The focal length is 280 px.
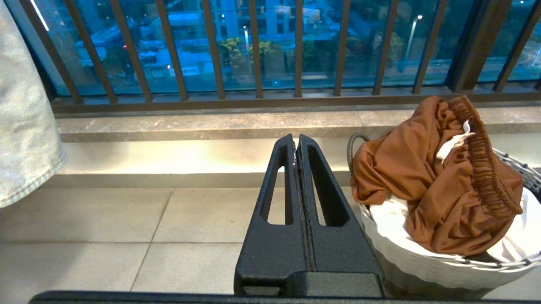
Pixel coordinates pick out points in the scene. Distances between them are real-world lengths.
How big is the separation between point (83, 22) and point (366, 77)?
0.882 m

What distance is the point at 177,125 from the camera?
35.71 inches

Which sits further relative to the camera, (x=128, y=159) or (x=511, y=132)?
(x=128, y=159)

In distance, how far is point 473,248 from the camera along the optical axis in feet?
1.480

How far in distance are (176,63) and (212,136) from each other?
25.0 cm

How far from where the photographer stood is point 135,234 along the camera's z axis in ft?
3.017

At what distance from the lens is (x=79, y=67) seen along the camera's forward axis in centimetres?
91.9

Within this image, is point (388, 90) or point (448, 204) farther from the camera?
point (388, 90)

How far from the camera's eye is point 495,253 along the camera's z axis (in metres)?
0.452

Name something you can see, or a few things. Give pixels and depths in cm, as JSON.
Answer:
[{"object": "basket", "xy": [418, 264], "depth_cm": 48.3}]

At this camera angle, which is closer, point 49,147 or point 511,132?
point 49,147

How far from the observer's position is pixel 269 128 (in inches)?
34.51

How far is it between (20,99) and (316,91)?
753 millimetres

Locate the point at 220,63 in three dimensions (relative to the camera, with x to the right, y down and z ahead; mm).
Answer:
(-148, -282, 863)

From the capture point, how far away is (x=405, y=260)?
0.499m

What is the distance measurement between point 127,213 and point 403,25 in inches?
43.13

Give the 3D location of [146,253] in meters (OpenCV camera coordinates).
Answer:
(-0.382, 0.314, 0.861)

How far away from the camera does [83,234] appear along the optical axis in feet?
3.049
